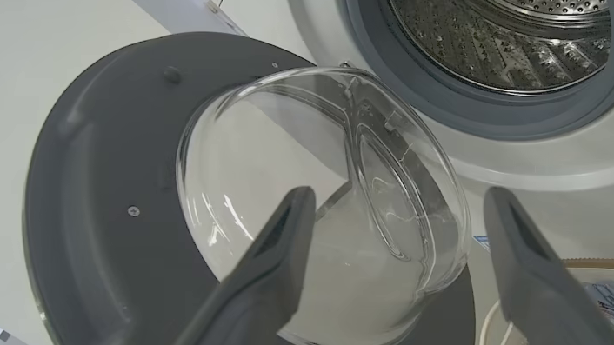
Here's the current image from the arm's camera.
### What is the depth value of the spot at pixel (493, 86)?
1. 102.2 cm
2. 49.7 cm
2. 49.7 cm

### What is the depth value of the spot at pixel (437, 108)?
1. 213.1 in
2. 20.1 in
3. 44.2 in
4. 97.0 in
2. 20.1 in

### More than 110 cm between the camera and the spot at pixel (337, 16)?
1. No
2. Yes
1. No

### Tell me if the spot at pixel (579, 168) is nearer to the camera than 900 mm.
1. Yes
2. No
1. Yes

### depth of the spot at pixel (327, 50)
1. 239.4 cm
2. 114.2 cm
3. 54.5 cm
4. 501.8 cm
3. 54.5 cm

